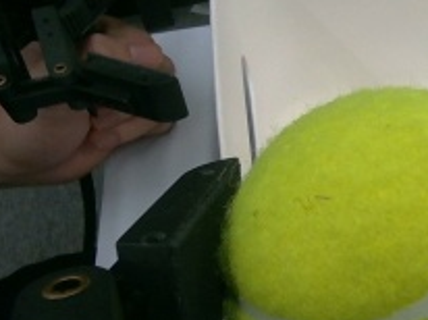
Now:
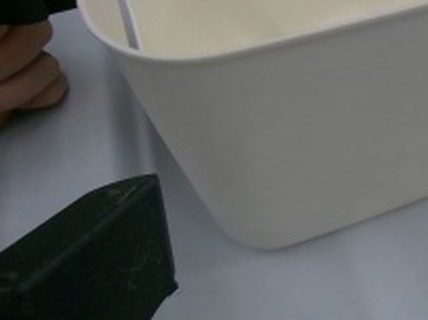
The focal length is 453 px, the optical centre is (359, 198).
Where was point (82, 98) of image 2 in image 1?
[189, 124]
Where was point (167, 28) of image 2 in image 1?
[278, 82]
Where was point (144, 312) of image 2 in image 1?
on the gripper
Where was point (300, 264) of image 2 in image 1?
out of view
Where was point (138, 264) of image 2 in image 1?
on the gripper
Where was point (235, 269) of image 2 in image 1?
out of view
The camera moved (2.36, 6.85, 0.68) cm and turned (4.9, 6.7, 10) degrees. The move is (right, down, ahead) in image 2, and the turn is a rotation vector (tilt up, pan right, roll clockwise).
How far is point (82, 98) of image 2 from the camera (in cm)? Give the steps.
Match in image 1: (189, 124)
Lens distortion: small
With the camera's turn undone = (189, 124) rotated by (-4.9, -6.7, -10) degrees = (120, 197)
Disparity in y = 197 - 98 = 99 px
Pixels from centre = 197 - 198 = -1 px
Depth = (focal length · move down - pixels from centre · move ahead) / disparity = (453 · 6.85 - (-1) · 0.68) / 99 = (3103.05 - (-0.68)) / 99 = 3103.73 / 99 = 31.4 cm
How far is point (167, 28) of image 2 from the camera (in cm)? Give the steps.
Match in image 1: (278, 82)
Lens distortion: small
With the camera's turn undone = (278, 82) rotated by (-4.9, -6.7, -10) degrees = (208, 140)
Disparity in y = 140 - 28 = 112 px
Pixels from centre = 140 - 198 = -58 px
Depth = (focal length · move down - pixels from centre · move ahead) / disparity = (453 · 6.85 - (-58) · 0.68) / 112 = (3103.05 - (-39.44)) / 112 = 3142.49 / 112 = 28.1 cm
